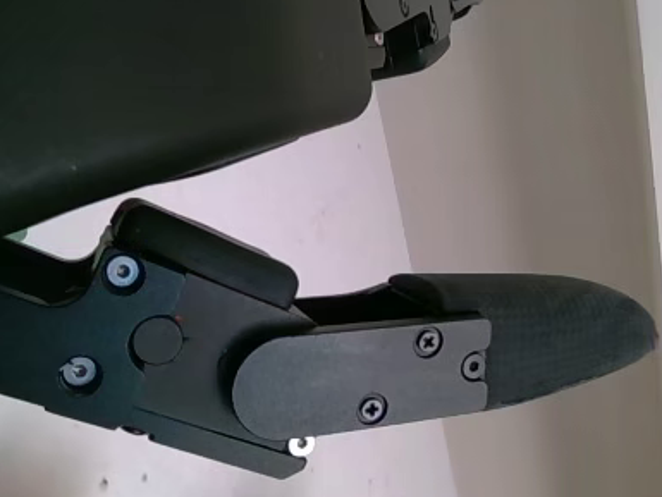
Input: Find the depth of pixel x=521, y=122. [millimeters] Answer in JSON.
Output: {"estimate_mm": 551}
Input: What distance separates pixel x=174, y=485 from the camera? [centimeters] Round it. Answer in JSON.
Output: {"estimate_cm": 28}
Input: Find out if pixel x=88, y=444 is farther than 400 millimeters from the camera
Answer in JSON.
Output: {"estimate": false}
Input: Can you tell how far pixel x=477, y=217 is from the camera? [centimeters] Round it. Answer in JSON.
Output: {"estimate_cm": 59}
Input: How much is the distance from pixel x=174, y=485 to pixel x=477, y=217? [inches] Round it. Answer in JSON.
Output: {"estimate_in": 15}
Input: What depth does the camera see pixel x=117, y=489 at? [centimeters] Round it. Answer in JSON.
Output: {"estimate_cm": 25}
